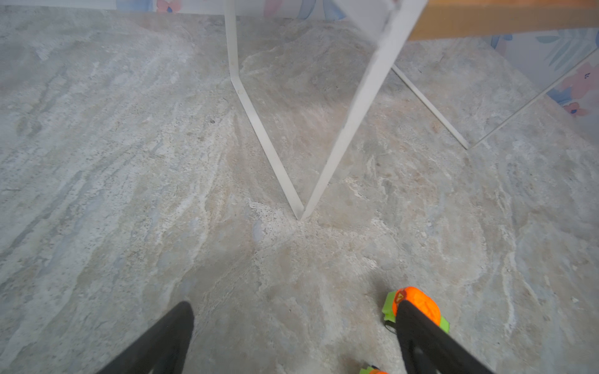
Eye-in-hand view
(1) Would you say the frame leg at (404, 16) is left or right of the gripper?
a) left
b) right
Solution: b
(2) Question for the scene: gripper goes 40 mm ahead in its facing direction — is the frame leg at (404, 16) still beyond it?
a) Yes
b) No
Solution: b
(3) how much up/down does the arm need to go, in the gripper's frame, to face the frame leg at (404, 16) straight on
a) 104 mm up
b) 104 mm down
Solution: a
